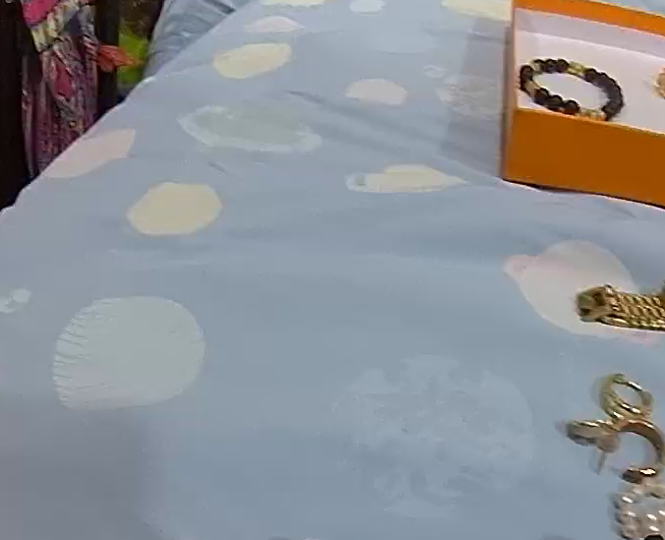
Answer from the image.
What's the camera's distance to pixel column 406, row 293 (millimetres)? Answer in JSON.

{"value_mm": 181}

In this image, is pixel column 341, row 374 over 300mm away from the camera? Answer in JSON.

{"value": false}

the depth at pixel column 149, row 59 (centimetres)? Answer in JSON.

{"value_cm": 56}

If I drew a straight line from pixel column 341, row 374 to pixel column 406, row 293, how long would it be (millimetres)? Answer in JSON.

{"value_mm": 36}

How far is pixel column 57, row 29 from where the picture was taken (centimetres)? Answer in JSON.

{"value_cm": 45}

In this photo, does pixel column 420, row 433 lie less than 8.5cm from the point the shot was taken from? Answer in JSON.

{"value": false}

